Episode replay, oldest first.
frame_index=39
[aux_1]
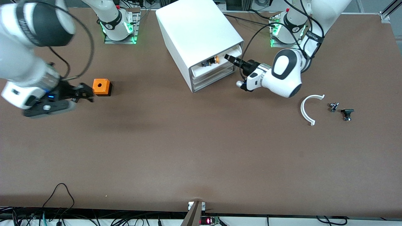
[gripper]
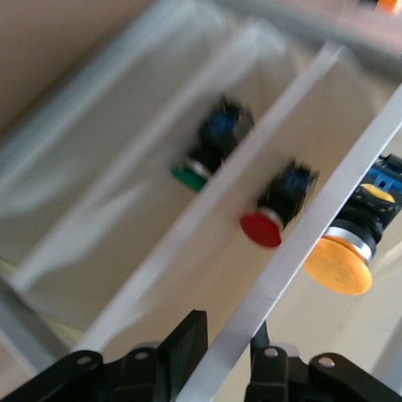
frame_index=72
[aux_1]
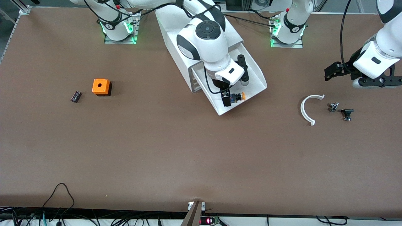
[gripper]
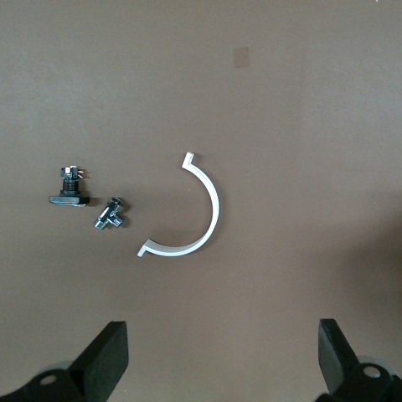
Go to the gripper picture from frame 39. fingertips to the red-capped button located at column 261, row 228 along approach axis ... 78 mm
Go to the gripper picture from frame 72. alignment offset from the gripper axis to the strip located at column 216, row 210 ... left: 38 mm, up: 22 mm
